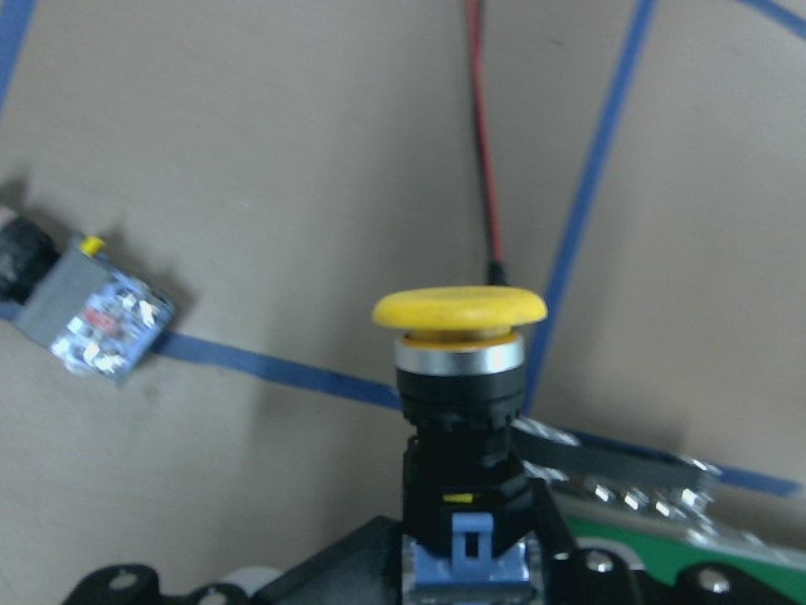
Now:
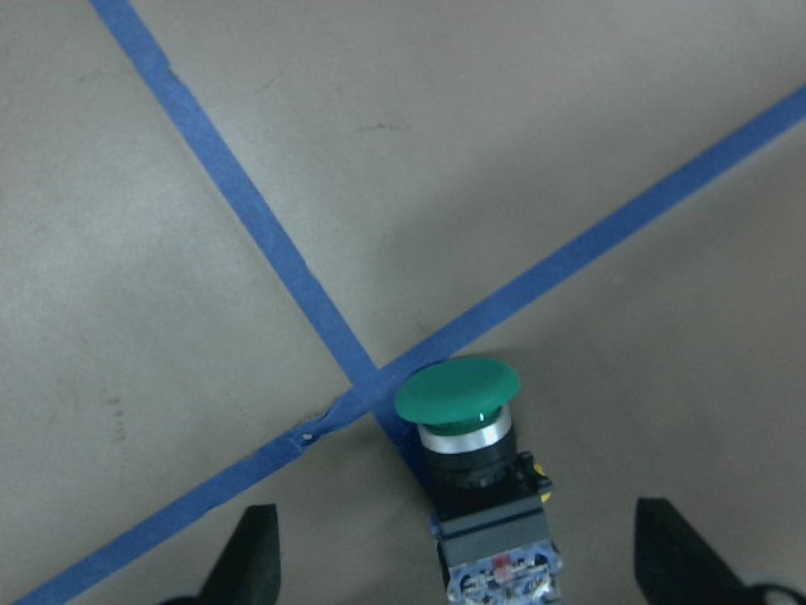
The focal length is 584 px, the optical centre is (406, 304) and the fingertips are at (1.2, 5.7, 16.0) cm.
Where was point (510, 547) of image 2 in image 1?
[84, 300]
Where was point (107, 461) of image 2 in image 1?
out of view
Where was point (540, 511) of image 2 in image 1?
[86, 257]
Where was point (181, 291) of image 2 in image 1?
out of view
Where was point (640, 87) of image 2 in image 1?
out of view
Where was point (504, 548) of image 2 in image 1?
[79, 304]
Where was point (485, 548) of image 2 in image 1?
[66, 315]
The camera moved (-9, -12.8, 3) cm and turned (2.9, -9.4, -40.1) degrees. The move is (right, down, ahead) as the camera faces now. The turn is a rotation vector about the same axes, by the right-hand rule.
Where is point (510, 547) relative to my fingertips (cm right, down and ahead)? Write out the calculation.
Same point in image 1: (84, 300)
Lens distortion: small
Corrected for the turn = (84, 300) rotated by (-2.9, 9.4, 40.1) degrees = (256, 166)
Parallax in y = 166 − 547 = -381 px
Pixels from centre = 166 − 304 = -138 px
Depth = (focal length × move down − pixels from centre × move ahead) / parallax = (584 × (-12.8) − (-138) × 3) / (-381) = (-7475.2 − (-414)) / (-381) = -7061.2 / (-381) = 18.5 cm
Right of the camera = (x − centre x) × depth / focal length = (510 − 406) × 18.5 / 584 = 3.3 cm
Down from the camera = (y − centre y) × depth / focal length = (547 − 304) × 18.5 / 584 = 7.7 cm
From the fingertips = (right, down, depth) − fingertips = (3.3, 7.7, 18.5) − (1.2, 5.7, 16.0) = (2.1, 2.0, 2.5) cm
Between the fingers? no
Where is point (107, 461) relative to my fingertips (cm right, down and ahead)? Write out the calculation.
Same point in image 1: out of view, so can't triangulate
Depth by eye ≈ 19.5 cm
Right of the camera = (x − centre x) × depth / focal length = (107 − 406) × 19.5 / 584 = -10.0 cm
Down from the camera = (y − centre y) × depth / focal length = (461 − 304) × 19.5 / 584 = 5.2 cm
From the fingertips = (right, down, depth) − fingertips = (-10.0, 5.2, 19.5) − (1.2, 5.7, 16.0) = (-11.2, -0.5, 3.5) cm
Between the fingers? no
